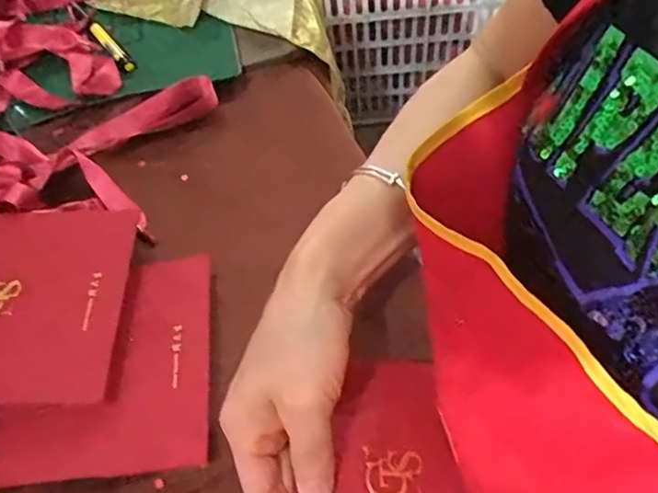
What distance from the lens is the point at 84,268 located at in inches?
15.18

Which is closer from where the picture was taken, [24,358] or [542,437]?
[542,437]

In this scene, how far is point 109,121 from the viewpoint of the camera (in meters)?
0.465

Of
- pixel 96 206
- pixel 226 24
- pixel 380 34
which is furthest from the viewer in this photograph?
pixel 380 34

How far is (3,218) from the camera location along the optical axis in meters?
0.405

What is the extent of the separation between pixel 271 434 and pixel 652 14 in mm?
218

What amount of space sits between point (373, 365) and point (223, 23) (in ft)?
1.163

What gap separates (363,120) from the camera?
1124 mm

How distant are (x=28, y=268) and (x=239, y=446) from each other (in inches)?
8.64

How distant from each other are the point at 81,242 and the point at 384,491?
0.855 feet

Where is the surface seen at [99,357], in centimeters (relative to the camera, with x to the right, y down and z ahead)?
(-14.2, 6.9, 35.2)

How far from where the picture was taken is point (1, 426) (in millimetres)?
335

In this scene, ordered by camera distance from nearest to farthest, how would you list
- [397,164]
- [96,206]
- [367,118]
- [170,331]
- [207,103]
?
[397,164] → [170,331] → [96,206] → [207,103] → [367,118]

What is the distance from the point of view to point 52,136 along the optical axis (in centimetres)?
48.5

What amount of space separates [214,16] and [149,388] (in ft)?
1.170

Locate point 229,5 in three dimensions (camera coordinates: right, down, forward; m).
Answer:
(-0.092, -0.223, 0.530)

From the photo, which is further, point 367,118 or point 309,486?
point 367,118

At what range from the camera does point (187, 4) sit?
1.723ft

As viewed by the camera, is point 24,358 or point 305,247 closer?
point 305,247

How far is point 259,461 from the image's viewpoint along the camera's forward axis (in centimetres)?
26.7

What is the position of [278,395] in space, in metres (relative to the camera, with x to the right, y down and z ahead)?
(-0.023, 0.068, 0.264)

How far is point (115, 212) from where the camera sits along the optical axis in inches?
16.06

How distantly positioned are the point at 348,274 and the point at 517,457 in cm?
11.2
